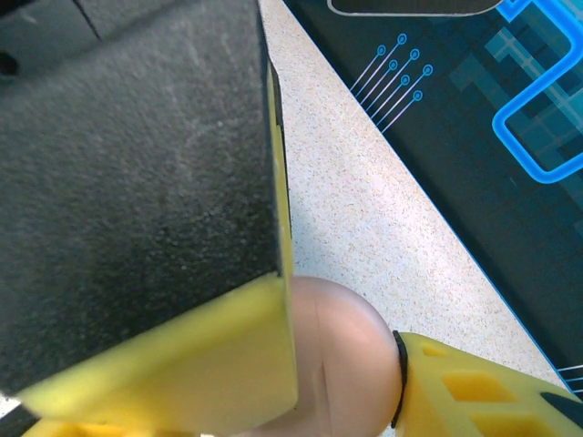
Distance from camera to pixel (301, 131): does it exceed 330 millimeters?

Yes.

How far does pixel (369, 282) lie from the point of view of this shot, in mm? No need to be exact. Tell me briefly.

I'd say 470 millimeters.

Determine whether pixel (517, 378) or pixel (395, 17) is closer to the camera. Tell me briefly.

Pixel (517, 378), it seems.

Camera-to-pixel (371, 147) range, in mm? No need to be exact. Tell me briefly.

About 630 millimeters from the camera.

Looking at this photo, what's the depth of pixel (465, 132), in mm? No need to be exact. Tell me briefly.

Somewhere near 582 millimeters.

